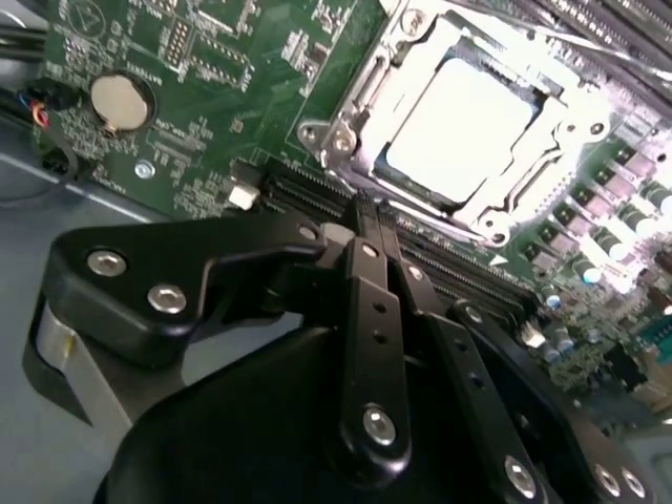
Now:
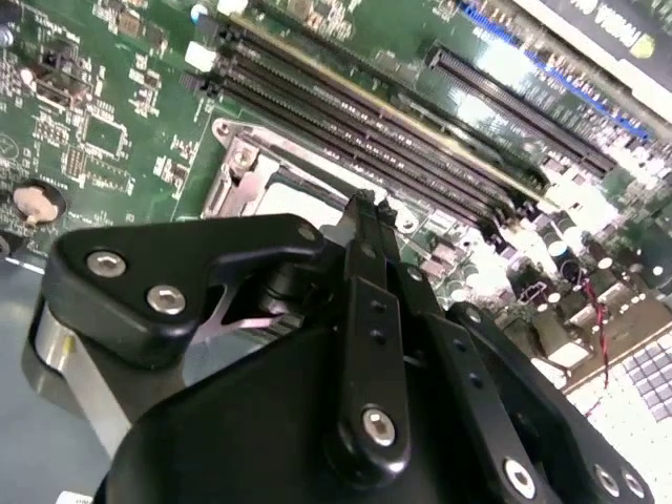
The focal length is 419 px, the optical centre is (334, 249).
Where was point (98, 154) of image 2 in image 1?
[211, 29]
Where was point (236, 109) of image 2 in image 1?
out of view
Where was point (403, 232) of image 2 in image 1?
[589, 141]
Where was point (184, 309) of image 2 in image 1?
on the gripper
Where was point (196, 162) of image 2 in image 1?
[342, 38]
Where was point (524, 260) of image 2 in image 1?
out of view
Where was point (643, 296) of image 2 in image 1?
out of view
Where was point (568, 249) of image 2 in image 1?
out of view
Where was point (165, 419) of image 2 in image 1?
on the gripper
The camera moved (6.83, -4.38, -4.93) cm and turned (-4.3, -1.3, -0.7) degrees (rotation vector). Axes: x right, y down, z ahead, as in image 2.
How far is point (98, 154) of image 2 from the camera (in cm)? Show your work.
In image 1: (211, 29)
Lens distortion: small
Without the rotation = (211, 29) rotated by (4.3, 1.3, 0.7) degrees = (219, -13)
Shift in y = -13 − 154 = -167 px
Pixels from centre = -13 − 249 = -262 px
Depth = (focal length × move down − pixels from centre × move ahead) ÷ shift = (419 × (-4.38) − (-262) × (-4.93)) ÷ (-167) = (-1835.22 − 1291.66) ÷ (-167) = -3126.88 ÷ (-167) = 18.7 cm
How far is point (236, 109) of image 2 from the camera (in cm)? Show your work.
In image 1: out of view, so can't triangulate
Depth ≈ 17.0 cm
